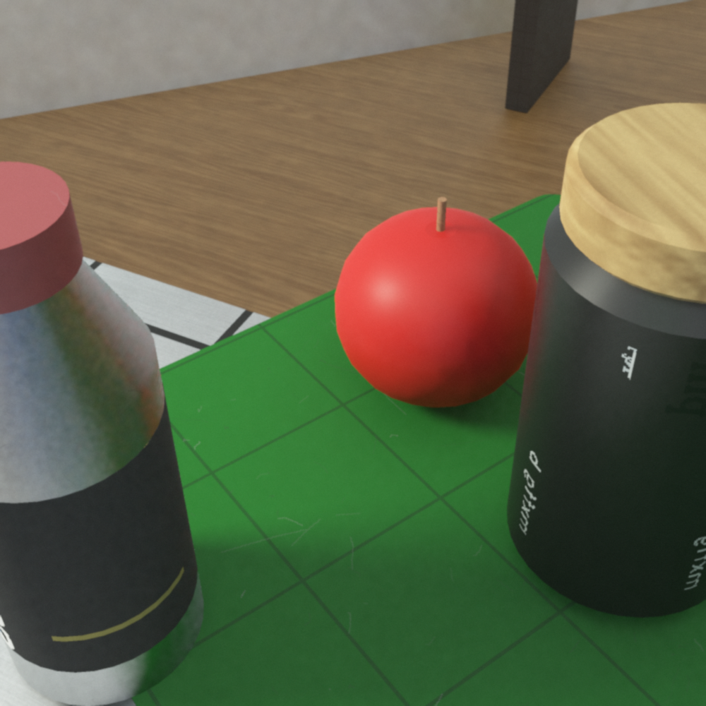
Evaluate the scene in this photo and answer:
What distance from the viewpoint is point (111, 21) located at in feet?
7.825

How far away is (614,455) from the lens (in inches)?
8.55

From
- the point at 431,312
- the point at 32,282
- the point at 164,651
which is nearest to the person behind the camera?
the point at 32,282

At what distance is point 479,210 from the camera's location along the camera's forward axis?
2110 millimetres

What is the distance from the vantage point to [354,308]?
290 mm

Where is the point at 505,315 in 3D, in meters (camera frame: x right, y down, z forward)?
(0.043, -0.010, 0.282)

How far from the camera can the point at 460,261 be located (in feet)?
0.921

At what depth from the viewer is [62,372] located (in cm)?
18.3

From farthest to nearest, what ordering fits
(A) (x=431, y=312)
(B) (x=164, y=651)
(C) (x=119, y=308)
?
(A) (x=431, y=312)
(B) (x=164, y=651)
(C) (x=119, y=308)

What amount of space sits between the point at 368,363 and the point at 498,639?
87 mm

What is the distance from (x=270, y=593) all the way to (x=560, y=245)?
0.398ft

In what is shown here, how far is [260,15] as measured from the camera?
8.214 ft

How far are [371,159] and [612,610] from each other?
208.6cm

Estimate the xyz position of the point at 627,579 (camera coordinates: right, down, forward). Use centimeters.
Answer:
(6.6, 5.5, 24.1)

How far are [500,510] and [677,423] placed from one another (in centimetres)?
8.8

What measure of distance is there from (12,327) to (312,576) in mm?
122

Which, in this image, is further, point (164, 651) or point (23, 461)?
point (164, 651)

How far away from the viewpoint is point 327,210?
2.119m

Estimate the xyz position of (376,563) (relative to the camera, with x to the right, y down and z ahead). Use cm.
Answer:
(0.6, 5.7, 27.1)

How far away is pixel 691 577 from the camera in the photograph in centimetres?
24.2

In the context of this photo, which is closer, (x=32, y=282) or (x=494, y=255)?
(x=32, y=282)

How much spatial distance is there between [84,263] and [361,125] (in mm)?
2264
